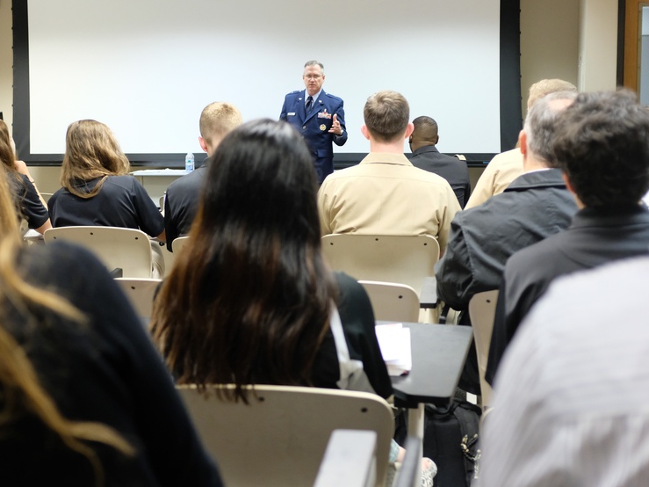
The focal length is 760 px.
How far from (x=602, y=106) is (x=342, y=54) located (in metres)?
5.17

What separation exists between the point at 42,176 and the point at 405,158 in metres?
5.15

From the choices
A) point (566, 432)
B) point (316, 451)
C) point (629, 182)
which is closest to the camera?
point (566, 432)

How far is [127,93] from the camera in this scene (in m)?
7.04

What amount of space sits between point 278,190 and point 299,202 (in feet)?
0.16

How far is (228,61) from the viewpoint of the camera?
22.6ft

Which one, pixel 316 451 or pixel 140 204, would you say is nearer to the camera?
pixel 316 451

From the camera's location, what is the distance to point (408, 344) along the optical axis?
5.87ft

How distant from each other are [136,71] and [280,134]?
19.4 ft

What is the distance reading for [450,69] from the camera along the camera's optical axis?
6.59 metres

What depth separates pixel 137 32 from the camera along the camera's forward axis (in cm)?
693

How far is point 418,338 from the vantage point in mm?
1913

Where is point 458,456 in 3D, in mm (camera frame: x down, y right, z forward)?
(702, 442, 2506)

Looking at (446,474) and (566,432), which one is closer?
(566,432)

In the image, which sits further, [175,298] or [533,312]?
[175,298]

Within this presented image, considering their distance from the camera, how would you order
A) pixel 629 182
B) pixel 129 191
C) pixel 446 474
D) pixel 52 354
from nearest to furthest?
pixel 52 354 → pixel 629 182 → pixel 446 474 → pixel 129 191

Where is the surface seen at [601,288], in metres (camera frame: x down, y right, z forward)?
(0.03, 0.17, 0.47)

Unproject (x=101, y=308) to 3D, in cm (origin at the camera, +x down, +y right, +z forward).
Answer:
(6, -20, 68)

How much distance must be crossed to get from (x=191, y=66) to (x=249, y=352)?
233 inches

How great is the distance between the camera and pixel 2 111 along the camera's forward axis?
760 centimetres

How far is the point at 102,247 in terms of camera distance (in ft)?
11.1

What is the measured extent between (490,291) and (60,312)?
1.74m

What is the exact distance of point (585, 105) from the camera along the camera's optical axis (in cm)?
177
